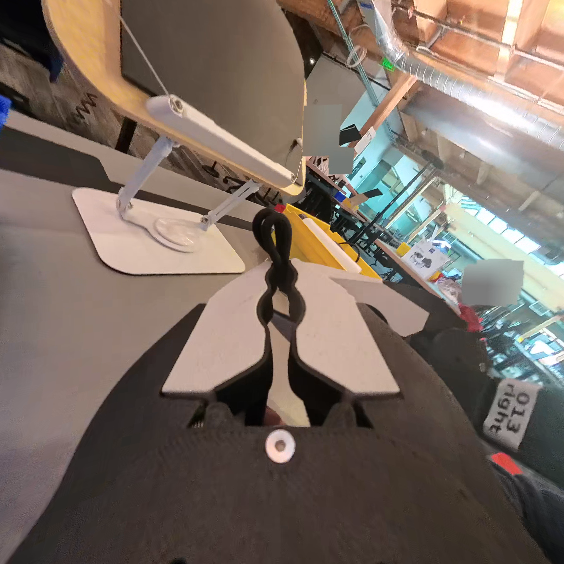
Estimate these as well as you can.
Report the point-to-point distance between the grey table at (61, 305) and the tilted board at (213, 76).
Answer:
They're about 27.0 cm apart.
distance camera the spot at (530, 165)
Answer:
Estimated at 316.6 cm.
How far off is the white stand at (158, 244) from whoever took this picture?
Answer:
That's 33.6 cm.
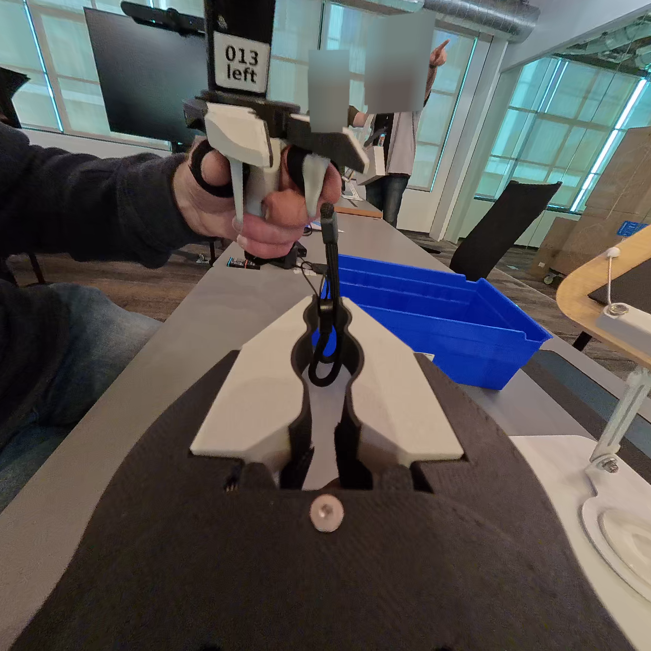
Report the point-to-point distance between the spot at (191, 18) and the spot at (421, 147).
Answer:
They're about 352.2 cm apart.
distance camera the spot at (185, 268)
Answer:
Estimated at 240.2 cm.
How far off is the spot at (361, 220) from whoever took this picture?
Answer:
That's 163.7 cm.
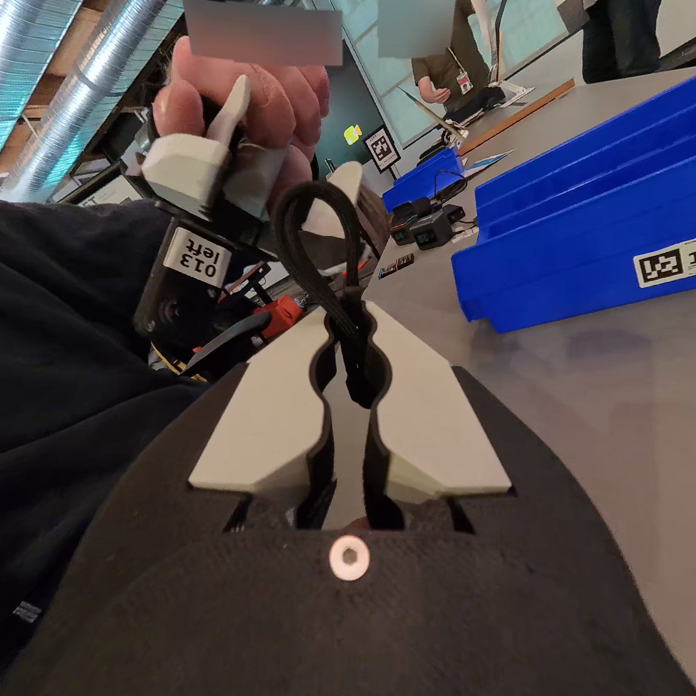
Report the point-to-point distance between the blue bin at (591, 247) and the grey table at (591, 386).
Answer:
They're about 10.5 cm apart.
distance camera the blue bin at (591, 247)
Answer:
Estimated at 24.3 cm.
How far off is the spot at (177, 54) from whoever took this picture?
Answer:
That's 13.8 cm.
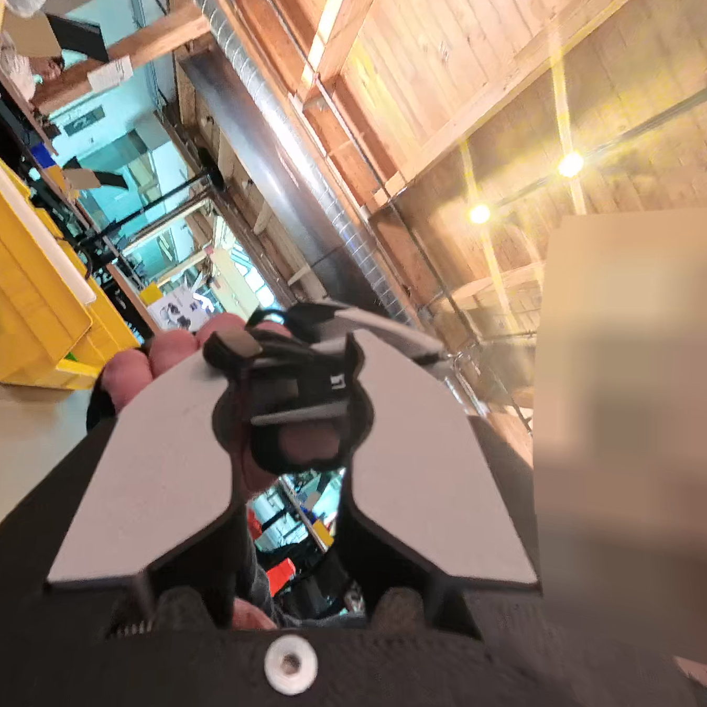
Report the point-to-point distance between the spot at (228, 106) and the ribbed metal duct at (280, 130).
Answer:
They're about 85.6 cm apart.
distance camera the ribbed metal duct at (280, 130)
Answer:
Estimated at 399.4 cm.
How far off is the spot at (376, 12) from whoever took this picture?
Answer:
That's 346.0 cm.
